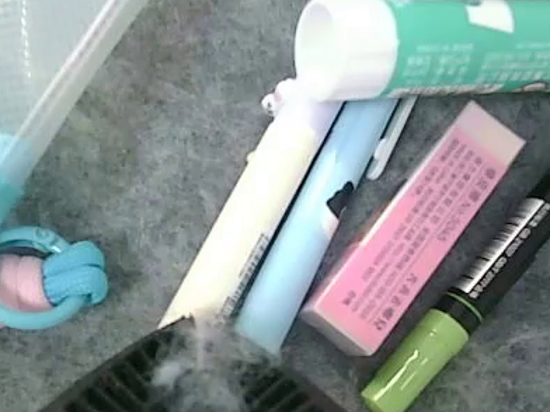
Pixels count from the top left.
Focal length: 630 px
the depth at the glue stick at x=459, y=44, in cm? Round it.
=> About 13 cm.
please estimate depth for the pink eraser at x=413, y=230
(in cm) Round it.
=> About 14 cm.
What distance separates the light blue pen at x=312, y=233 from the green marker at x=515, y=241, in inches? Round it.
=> About 2 in.
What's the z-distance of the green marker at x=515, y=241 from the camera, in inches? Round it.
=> About 6 in.
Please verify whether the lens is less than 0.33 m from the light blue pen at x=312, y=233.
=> Yes.
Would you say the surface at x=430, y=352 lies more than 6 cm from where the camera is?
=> Yes.
